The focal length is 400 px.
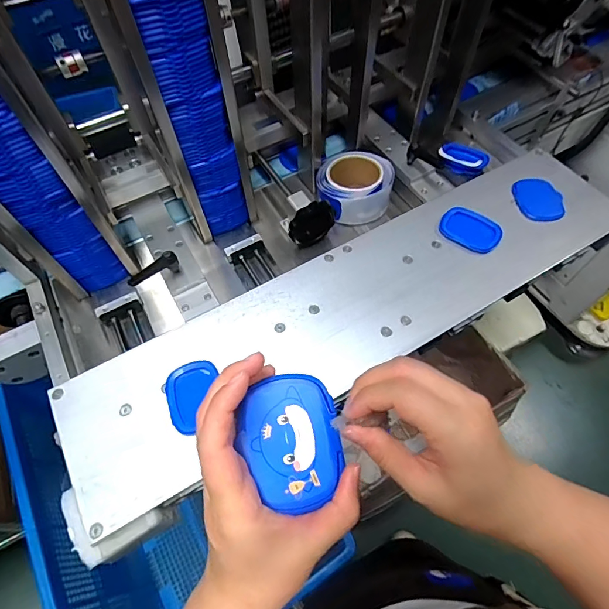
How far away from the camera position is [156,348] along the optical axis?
0.482 metres

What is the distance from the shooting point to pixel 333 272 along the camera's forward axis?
0.534 metres

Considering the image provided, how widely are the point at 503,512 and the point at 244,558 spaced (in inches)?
5.86

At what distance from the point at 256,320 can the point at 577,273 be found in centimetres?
121.3

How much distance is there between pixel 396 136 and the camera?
65.4cm

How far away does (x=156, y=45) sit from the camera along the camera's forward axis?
1.250ft

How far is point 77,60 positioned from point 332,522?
57.1 centimetres

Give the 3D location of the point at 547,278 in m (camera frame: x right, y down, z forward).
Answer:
(0.842, -0.090, 1.374)

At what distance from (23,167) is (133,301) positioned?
0.210 meters

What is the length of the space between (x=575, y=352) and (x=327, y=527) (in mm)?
1572

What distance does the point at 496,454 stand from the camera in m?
0.220

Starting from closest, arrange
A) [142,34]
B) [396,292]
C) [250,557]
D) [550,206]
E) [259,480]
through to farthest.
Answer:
[250,557] → [259,480] → [142,34] → [396,292] → [550,206]

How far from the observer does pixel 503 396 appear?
1085mm

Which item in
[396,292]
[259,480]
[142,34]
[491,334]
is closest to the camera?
[259,480]

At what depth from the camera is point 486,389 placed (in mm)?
1137

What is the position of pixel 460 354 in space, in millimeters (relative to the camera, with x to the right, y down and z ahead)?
(465, 149, 1180)

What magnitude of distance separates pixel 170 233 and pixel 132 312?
12.5 centimetres

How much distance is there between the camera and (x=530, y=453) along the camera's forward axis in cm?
137.2

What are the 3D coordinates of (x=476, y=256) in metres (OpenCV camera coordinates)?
(0.233, -0.065, 0.536)

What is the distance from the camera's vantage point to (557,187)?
59.1 cm

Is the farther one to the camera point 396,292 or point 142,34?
point 396,292

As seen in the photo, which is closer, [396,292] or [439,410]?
[439,410]
